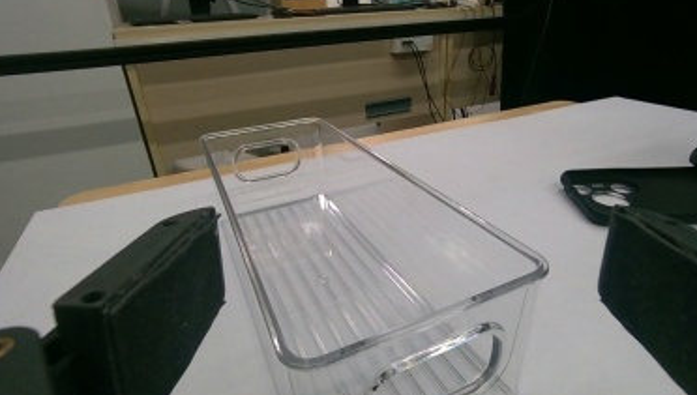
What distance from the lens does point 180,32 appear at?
1.268 metres

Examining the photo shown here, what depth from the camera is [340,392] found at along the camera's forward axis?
0.398 feet

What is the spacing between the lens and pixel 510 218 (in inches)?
12.76

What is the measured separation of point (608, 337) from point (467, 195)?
0.586 feet

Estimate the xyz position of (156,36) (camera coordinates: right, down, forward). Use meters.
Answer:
(-0.576, -0.485, 1.243)

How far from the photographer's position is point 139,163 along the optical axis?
1.348m

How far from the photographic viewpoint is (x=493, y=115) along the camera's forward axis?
673 mm

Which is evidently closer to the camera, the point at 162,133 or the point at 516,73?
the point at 162,133

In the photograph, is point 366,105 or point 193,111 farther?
point 366,105

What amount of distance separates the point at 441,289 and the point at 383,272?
0.059 metres

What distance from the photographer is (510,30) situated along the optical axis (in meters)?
1.522

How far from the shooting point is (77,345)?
0.059 meters

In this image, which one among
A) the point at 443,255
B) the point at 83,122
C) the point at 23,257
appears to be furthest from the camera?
the point at 83,122

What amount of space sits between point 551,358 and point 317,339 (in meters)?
0.119

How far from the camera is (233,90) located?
1419 millimetres

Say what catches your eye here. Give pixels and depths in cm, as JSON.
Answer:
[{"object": "case", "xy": [667, 191], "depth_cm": 33.6}, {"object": "bin", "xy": [362, 255], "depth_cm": 28.7}]

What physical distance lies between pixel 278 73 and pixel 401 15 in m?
0.513

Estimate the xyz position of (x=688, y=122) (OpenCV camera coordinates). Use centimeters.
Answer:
(44.4, -9.8, 50.7)
